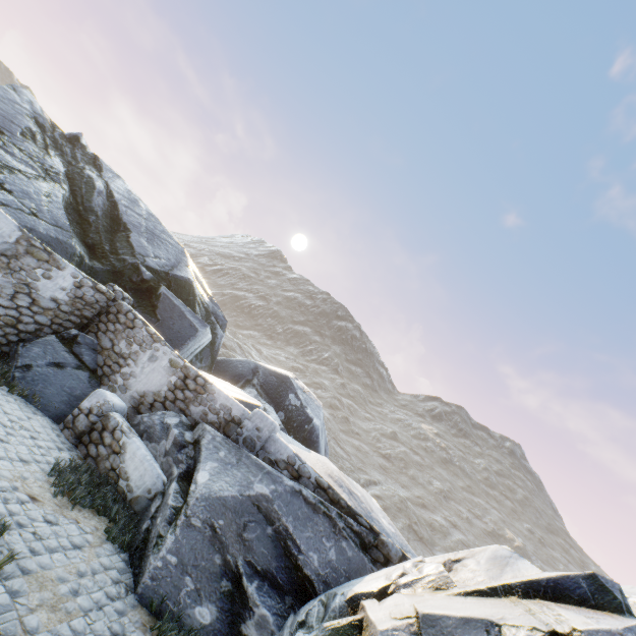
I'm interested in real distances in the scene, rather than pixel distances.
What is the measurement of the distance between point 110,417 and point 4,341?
11.6 ft

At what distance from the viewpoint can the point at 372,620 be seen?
4.09 m

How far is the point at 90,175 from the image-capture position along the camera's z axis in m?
14.2

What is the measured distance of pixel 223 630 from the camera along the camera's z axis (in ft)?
17.1

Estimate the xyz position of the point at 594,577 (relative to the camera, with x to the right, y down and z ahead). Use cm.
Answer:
(365, 343, 429)

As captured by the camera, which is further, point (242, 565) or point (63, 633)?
point (242, 565)

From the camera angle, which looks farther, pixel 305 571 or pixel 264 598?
pixel 305 571

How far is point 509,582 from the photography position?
14.5 feet

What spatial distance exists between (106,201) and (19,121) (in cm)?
398

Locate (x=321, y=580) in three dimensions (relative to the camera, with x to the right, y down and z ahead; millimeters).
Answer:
(53, 4845, 5959)

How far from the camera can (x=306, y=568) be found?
5967mm

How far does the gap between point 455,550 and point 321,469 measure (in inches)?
1287

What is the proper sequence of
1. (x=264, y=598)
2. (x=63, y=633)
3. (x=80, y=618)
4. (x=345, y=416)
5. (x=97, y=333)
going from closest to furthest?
(x=63, y=633)
(x=80, y=618)
(x=264, y=598)
(x=97, y=333)
(x=345, y=416)

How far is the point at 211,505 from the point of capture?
19.4 ft

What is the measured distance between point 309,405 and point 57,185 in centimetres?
1475

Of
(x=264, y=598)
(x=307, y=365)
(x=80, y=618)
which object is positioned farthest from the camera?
(x=307, y=365)

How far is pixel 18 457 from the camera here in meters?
5.81

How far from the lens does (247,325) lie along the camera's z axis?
79712mm

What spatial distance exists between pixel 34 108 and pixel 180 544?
18922mm

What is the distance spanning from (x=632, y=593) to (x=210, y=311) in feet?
54.9

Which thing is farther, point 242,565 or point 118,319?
point 118,319

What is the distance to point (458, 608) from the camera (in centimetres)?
395

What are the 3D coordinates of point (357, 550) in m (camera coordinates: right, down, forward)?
(0.80, 4.71, 6.57)
